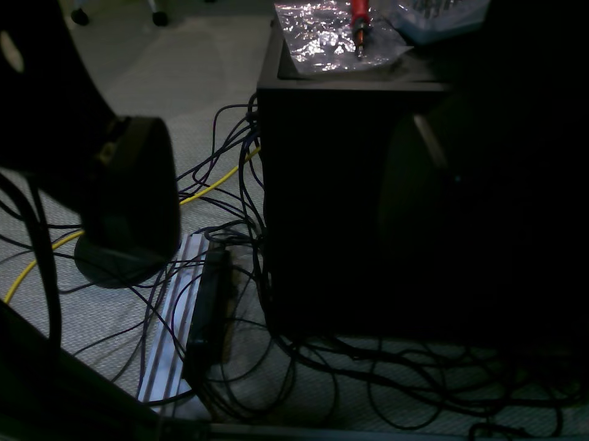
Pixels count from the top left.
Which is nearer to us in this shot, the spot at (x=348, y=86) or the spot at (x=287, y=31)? The spot at (x=348, y=86).
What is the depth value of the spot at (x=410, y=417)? 56.3cm.
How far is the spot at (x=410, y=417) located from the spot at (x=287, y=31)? 59.4cm.
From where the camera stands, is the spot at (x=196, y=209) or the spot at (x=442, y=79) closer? The spot at (x=442, y=79).
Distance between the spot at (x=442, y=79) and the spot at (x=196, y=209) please 59.1cm.
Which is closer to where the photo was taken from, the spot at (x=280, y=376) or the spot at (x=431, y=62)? The spot at (x=431, y=62).
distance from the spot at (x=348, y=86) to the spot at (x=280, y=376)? 50.7cm.
